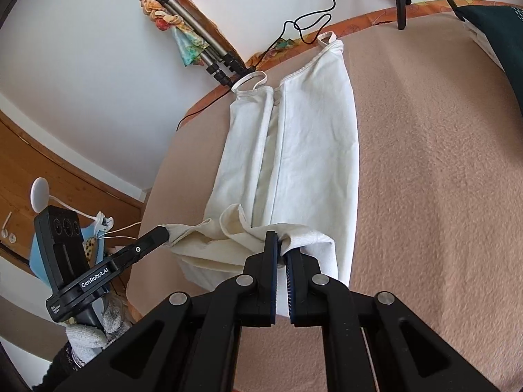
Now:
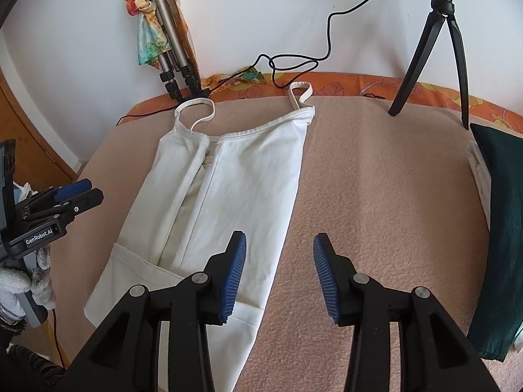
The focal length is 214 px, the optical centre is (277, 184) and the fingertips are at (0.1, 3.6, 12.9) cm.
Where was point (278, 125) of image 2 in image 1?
[320, 57]
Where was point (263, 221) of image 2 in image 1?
[336, 112]
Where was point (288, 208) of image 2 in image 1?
[350, 100]
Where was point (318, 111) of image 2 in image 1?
[346, 43]
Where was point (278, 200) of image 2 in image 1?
[341, 96]
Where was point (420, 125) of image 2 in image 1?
[424, 27]
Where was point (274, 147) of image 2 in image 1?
[324, 69]
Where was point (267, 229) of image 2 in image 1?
[340, 117]
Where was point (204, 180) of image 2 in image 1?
[279, 112]
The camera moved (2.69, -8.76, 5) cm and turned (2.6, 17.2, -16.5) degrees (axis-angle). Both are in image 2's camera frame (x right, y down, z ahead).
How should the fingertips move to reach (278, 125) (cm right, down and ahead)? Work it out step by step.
In image 1: (320, 57)
Lens distortion: too large to triangulate
Depth by eye ≈ 22.9 cm
Right of the camera ≈ 0.1 cm
Down from the camera ≈ -6.5 cm
From the fingertips = (right, down, depth) − fingertips = (0.1, -6.5, 22.9) − (0.1, 3.6, 12.9) = (0.0, -10.1, 10.0) cm
Between the fingers? no
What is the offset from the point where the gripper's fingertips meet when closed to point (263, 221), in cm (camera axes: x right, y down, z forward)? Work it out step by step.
In image 1: (336, 112)
Lens distortion: small
Without the rotation = (336, 112) rotated by (-2.6, -17.2, 16.5) degrees = (286, 135)
Shift in y = 135 − 221 = -86 px
Pixels from centre = 135 − 184 = -49 px
Depth = (focal length × move down − pixels from centre × move ahead) / shift = (214 × (-8.76) − (-49) × 5) / (-86) = (-1874.64 − (-245)) / (-86) = -1629.64 / (-86) = 18.9 cm
Right of the camera = (x − centre x) × depth / focal length = (263 − 277) × 18.9 / 214 = -1.2 cm
Down from the camera = (y − centre y) × depth / focal length = (221 − 184) × 18.9 / 214 = 3.3 cm
From the fingertips = (right, down, depth) − fingertips = (-1.2, 3.3, 18.9) − (0.1, 3.6, 12.9) = (-1.3, -0.3, 6.0) cm
Between the fingers? no
